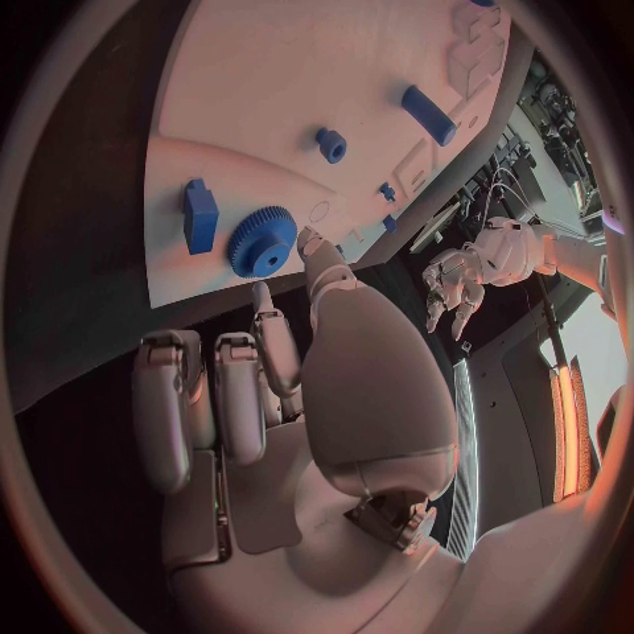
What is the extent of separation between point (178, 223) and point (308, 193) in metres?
0.097

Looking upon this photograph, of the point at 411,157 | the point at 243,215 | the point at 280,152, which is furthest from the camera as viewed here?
the point at 411,157

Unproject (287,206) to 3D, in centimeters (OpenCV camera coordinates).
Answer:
(-1.9, -6.9, 12.9)

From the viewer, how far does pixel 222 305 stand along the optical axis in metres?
0.197

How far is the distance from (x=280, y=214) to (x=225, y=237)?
0.139 feet

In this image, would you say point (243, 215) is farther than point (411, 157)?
No

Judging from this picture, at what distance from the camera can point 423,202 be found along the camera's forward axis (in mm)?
350

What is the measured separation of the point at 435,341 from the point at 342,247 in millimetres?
2459

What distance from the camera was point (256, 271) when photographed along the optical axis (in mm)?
136

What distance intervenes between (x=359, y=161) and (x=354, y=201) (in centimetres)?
6.2

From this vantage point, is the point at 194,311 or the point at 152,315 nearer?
the point at 152,315

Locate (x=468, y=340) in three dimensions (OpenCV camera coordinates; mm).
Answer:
(2490, 295, 2182)

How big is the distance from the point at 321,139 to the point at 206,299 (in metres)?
0.154

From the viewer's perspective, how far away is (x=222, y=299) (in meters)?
0.184

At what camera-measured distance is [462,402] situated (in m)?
1.606

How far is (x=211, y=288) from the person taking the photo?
0.149 meters

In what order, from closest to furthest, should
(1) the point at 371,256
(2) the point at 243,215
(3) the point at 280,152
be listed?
(3) the point at 280,152 < (2) the point at 243,215 < (1) the point at 371,256

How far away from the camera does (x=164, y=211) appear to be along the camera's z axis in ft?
0.229

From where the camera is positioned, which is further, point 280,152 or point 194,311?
point 194,311

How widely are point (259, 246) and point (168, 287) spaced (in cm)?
7.7

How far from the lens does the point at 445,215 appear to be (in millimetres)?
1221

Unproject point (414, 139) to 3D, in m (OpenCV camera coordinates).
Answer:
(0.110, -0.153, 0.136)

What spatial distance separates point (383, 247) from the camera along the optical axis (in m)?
0.470
